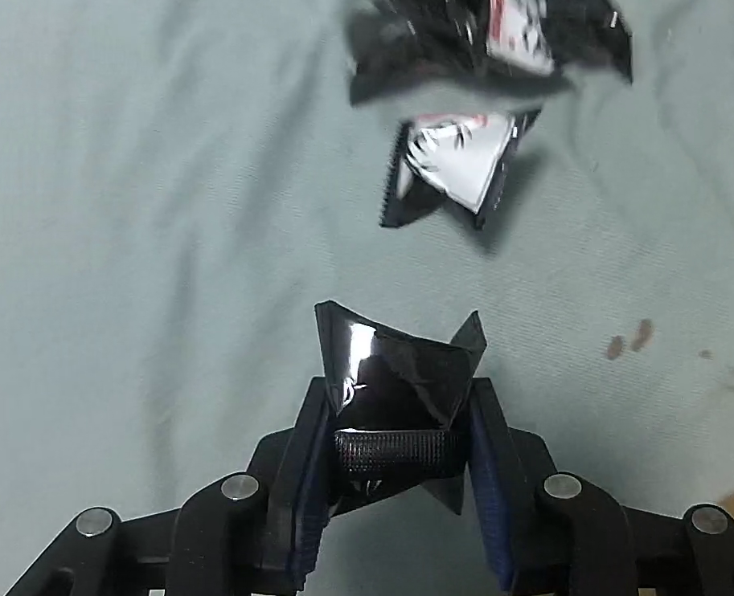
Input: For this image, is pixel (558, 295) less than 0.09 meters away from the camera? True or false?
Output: False.
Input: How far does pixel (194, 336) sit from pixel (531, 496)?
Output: About 15.0 centimeters.
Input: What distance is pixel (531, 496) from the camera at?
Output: About 7.8 centimeters.
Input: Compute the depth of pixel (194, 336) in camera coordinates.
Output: About 19.1 centimeters.
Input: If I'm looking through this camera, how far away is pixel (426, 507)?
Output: About 16.8 centimeters.
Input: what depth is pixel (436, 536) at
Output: About 16.4 centimeters.
